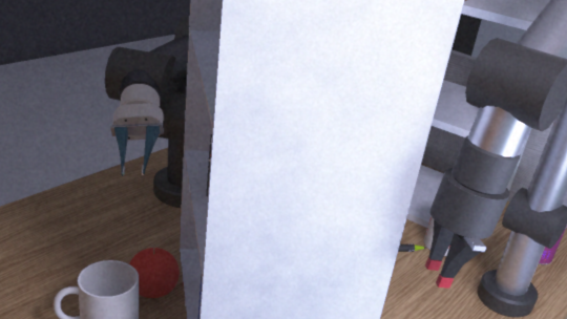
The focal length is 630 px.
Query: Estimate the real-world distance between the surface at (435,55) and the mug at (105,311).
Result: 56.1 cm
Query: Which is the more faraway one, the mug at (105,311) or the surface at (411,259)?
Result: The surface at (411,259)
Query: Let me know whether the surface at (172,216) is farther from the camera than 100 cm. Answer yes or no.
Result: Yes
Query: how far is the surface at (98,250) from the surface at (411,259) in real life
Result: 58.4 cm
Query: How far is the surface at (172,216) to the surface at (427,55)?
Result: 71.1 cm
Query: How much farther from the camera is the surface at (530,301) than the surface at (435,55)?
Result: 40.9 cm
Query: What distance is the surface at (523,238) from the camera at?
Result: 104.5 cm
